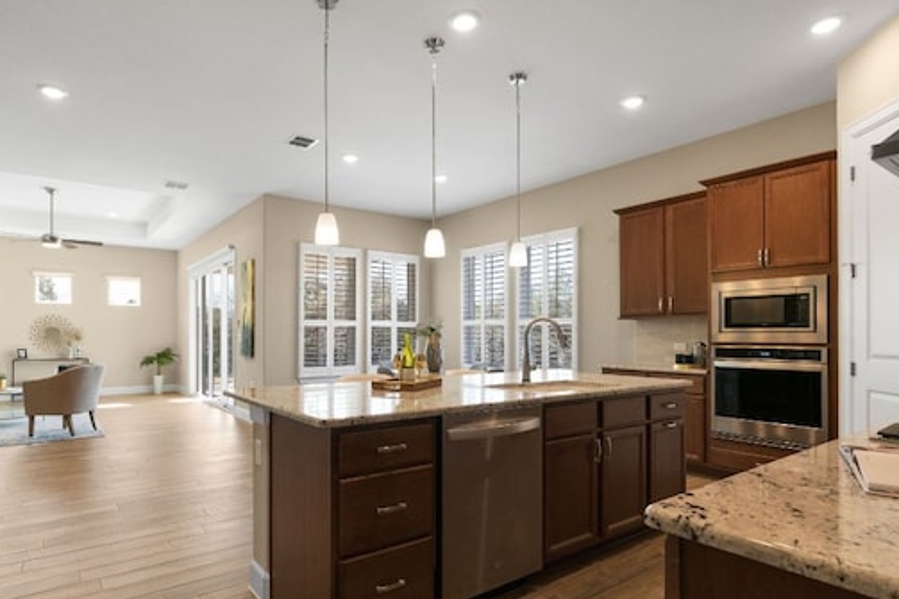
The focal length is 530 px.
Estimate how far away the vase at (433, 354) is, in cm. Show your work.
Edges: (432, 329), (435, 373)
Actual span ≈ 26.1 cm
Apparent span = √((435 - 432)² + (373 - 329)²) = 44 px
Depth = focal length × actual span / apparent span = 530 × 26.1 / 44 = 314.4 cm
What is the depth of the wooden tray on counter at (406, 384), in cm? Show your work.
Edges: (371, 385), (442, 382)
Actual span ≈ 35.8 cm
Apparent span = √((442 - 371)² + (385 - 382)²) = 71 px
Depth = focal length × actual span / apparent span = 530 × 35.8 / 71 = 267.2 cm
